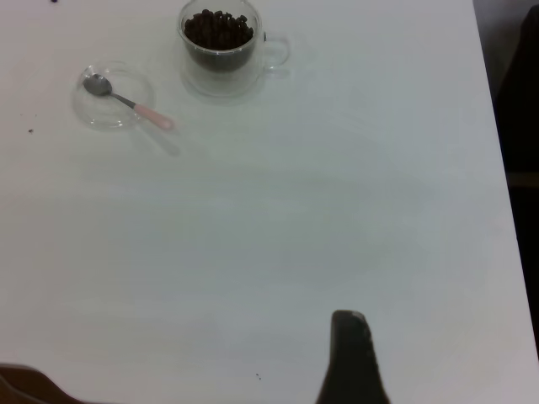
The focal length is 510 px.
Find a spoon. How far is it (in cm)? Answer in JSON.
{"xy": [96, 84], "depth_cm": 56.5}
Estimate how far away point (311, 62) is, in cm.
61.1
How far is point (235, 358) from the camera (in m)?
0.44
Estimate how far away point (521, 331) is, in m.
0.47
